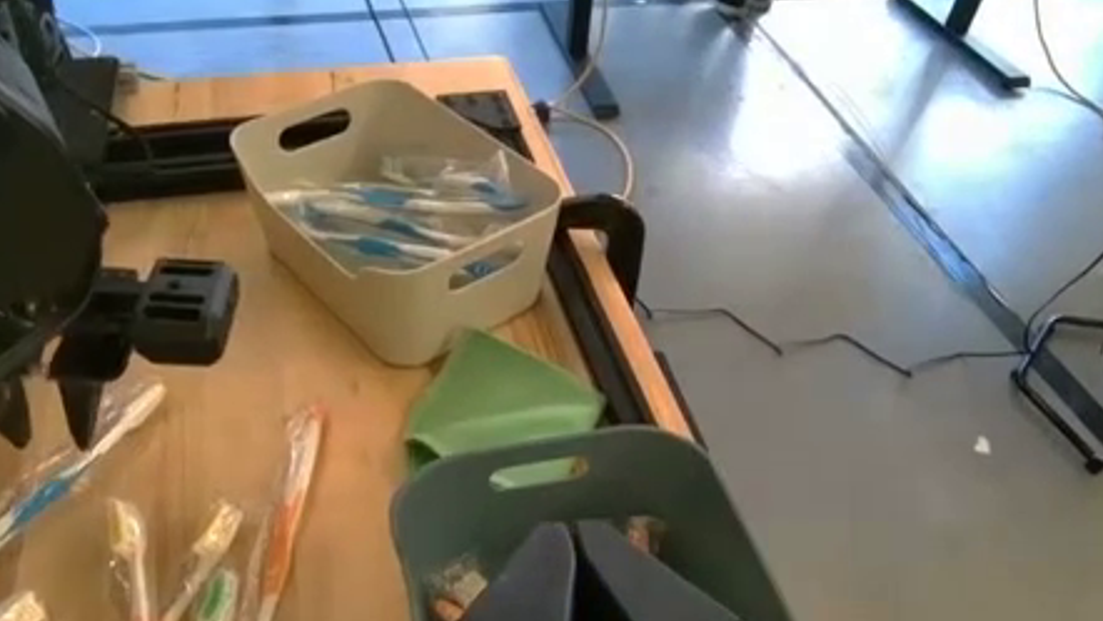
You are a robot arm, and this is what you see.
Is the white bin @ x=403, y=213 less than 3.7 in in width? Answer yes or no. no
To drag the white bin @ x=403, y=213 across to the folded green cloth @ x=502, y=392, does it go up or down in the image? down
Compared to the white bin @ x=403, y=213, which way vertically is the grey bin @ x=562, y=492 in the image, down or up? down
